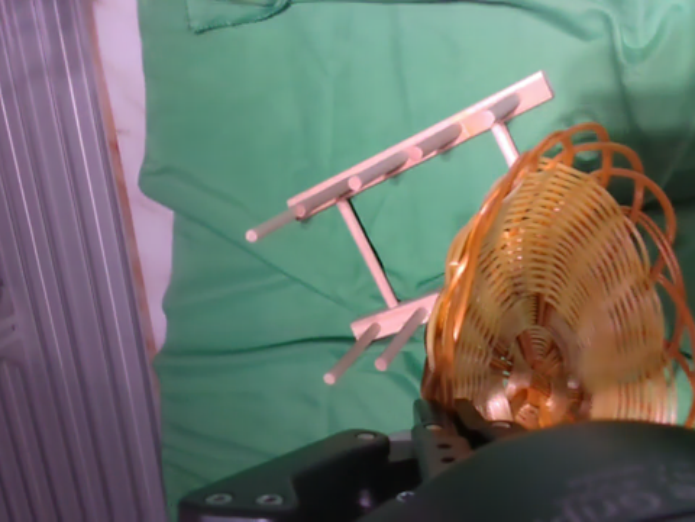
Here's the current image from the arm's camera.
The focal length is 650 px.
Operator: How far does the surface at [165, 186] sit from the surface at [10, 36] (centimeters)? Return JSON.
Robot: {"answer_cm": 20.5}
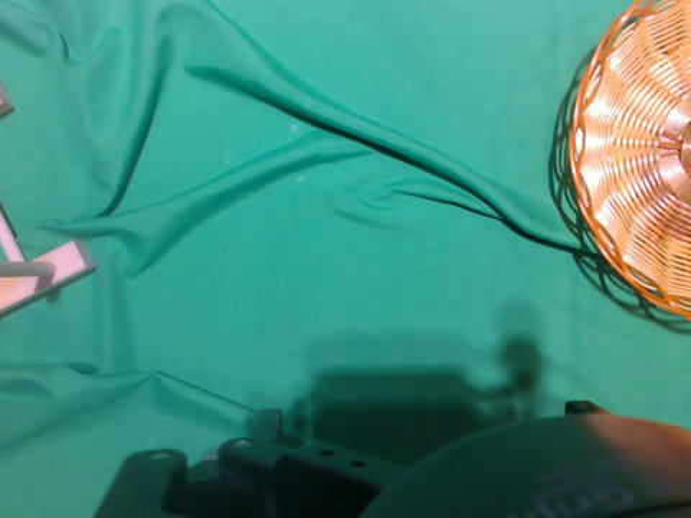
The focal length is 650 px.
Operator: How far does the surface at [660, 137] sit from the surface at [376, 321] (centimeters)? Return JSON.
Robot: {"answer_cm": 21.1}
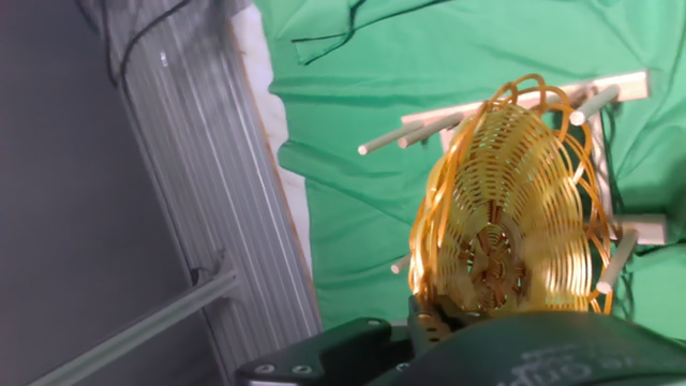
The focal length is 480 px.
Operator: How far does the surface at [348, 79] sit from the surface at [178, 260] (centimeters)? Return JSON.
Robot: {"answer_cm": 57.3}
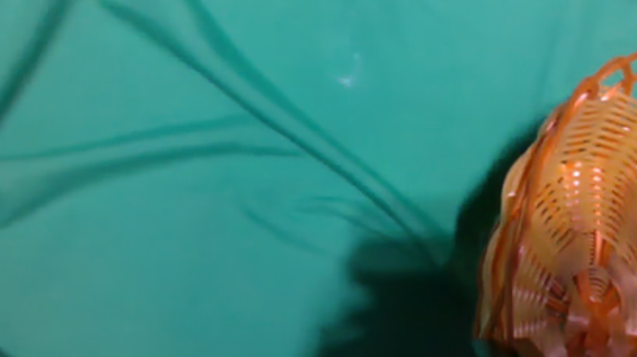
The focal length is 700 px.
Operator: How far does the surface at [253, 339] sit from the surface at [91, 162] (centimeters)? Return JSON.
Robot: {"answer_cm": 12.7}
